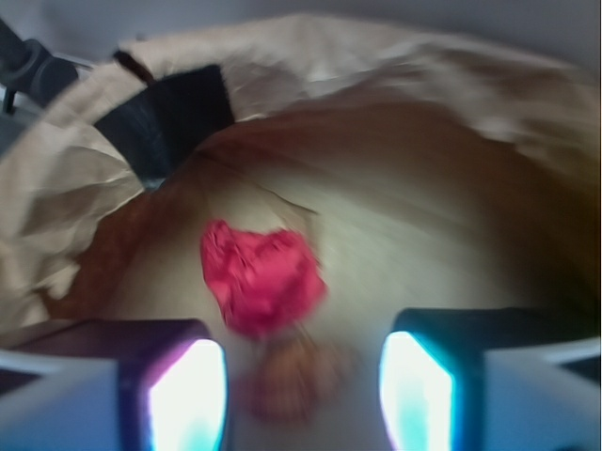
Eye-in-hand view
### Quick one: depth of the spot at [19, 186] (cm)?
8

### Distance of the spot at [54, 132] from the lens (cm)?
8

